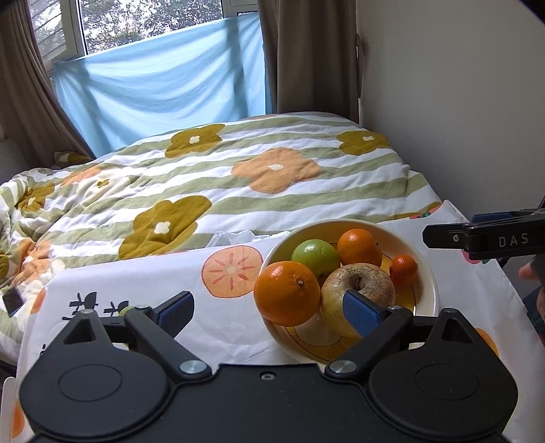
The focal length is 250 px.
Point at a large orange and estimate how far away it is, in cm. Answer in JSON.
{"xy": [286, 289], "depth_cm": 21.0}
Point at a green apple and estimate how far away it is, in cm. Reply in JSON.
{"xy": [316, 254], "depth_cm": 26.0}
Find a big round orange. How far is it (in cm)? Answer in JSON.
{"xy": [356, 245], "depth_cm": 26.1}
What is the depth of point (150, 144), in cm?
108.4
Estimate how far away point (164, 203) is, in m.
0.750
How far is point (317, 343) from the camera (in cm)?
23.8
